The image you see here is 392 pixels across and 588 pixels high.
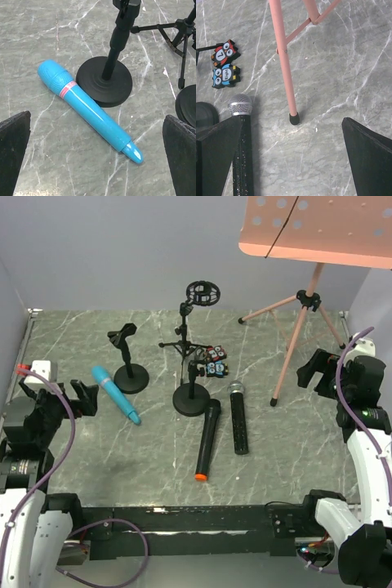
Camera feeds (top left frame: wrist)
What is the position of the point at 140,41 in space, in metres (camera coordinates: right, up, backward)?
(0.098, 0.128, -0.516)

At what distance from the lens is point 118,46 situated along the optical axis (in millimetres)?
342

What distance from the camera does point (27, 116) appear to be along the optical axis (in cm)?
14.6

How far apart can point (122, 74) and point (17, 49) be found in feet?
0.706

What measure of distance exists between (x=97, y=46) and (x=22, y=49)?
0.497ft

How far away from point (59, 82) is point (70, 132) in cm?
8.6

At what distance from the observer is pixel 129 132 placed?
0.406 m

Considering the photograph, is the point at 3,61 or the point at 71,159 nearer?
the point at 71,159

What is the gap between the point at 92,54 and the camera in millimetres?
477

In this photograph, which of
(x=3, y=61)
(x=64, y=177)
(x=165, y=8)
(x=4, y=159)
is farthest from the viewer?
(x=165, y=8)

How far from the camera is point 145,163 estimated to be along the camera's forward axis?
1.262ft

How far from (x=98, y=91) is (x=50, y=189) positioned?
18.1cm

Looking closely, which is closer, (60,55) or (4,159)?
(4,159)

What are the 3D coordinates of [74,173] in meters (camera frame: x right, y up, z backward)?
(-0.036, -0.118, -0.361)

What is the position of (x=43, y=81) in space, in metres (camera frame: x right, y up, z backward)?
(-0.095, 0.029, -0.403)

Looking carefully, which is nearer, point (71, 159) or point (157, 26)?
point (71, 159)

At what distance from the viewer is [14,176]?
128 mm

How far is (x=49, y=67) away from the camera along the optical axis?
15.54 inches

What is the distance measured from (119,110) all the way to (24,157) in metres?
0.180

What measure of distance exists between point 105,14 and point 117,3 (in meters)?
0.293

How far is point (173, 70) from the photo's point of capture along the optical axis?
0.491 meters

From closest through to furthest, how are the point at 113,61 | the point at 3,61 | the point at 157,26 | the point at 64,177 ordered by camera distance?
the point at 64,177 → the point at 113,61 → the point at 3,61 → the point at 157,26

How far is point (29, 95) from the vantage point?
41.1 centimetres
